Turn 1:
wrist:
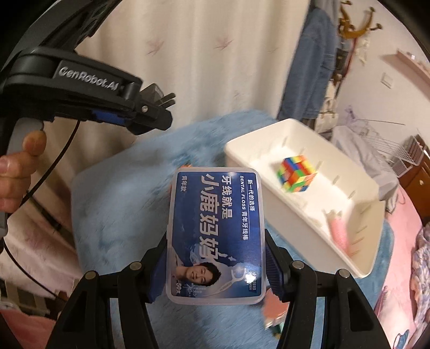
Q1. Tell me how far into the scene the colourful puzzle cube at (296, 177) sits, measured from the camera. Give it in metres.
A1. Around 0.29 meters

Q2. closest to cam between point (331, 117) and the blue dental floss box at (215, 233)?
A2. The blue dental floss box at (215, 233)

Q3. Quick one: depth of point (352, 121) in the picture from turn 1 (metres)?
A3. Around 0.68 meters

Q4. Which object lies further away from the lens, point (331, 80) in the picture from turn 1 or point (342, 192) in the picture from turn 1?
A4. Point (331, 80) in the picture from turn 1

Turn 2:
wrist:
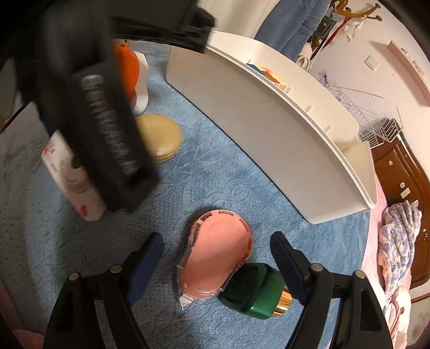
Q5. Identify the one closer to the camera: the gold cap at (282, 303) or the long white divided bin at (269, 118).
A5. The gold cap

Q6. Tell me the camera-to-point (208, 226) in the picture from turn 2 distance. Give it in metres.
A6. Around 0.11 meters

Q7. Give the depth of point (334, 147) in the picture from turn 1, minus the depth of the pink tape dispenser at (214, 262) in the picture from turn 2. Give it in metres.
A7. 0.20 meters

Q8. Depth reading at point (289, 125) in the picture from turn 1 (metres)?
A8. Around 0.36 meters

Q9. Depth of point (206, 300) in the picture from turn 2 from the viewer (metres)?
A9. Around 0.10 meters

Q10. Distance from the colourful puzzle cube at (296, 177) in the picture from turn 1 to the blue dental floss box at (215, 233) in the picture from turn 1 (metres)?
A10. Around 0.25 meters

